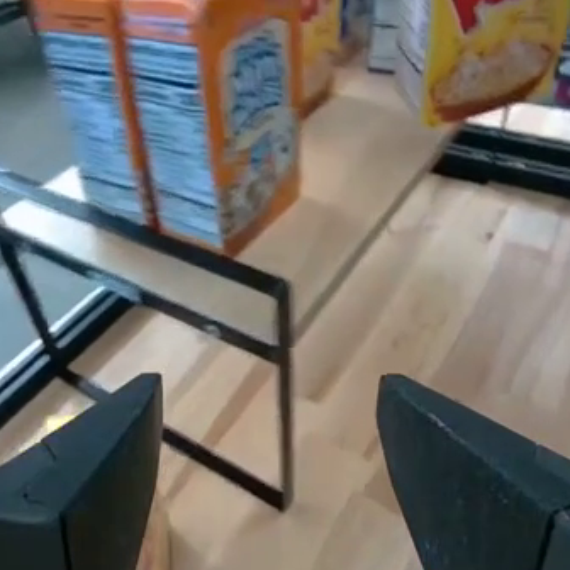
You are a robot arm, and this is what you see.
Relative to where the hand is now, is the orange box at pixel (214, 44) left or right?
Left
Report the horizontal and vertical correction that brings the gripper in line with the yellow cereal box at pixel (479, 39). Report lengths in m.
Right: 0.110 m, up: 0.086 m
The orange box at pixel (214, 44): how far in front of the fingers, along the direction the hand points? Report lengths in m.
0.133 m
How far must the end effector move forward until its tips are level with the yellow cereal box at pixel (479, 39)? Report lengths in m.
0.193 m
Looking through the wrist camera, do I go up or down to face the orange box at pixel (214, 44) head-on?
Up
